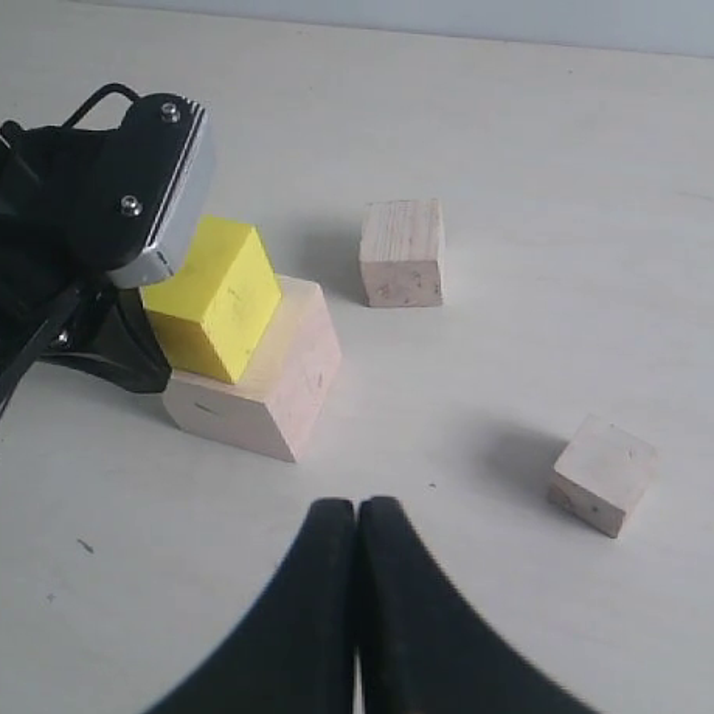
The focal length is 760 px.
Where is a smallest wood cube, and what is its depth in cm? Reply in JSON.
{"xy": [402, 232], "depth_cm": 47.7}
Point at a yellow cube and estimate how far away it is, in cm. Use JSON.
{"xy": [213, 309], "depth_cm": 35.9}
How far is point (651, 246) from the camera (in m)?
0.499
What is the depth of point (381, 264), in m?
0.470
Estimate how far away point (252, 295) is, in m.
0.391
